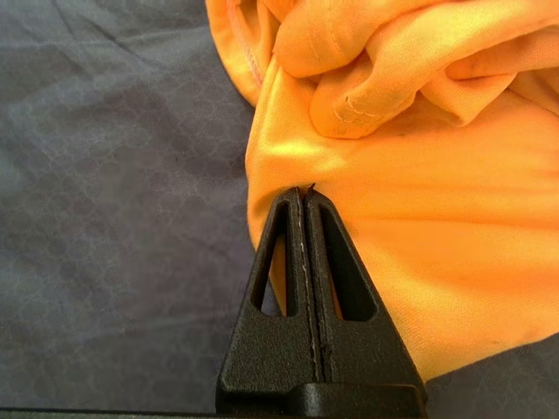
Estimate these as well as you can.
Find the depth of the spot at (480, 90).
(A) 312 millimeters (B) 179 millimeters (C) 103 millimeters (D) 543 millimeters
C
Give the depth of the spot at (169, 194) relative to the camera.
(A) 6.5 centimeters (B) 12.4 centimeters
B
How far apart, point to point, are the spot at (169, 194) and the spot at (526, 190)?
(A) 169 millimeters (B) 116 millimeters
B
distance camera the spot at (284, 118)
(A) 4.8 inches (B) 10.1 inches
A
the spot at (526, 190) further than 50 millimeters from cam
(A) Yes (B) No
A
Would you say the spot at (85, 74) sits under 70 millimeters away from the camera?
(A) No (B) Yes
A
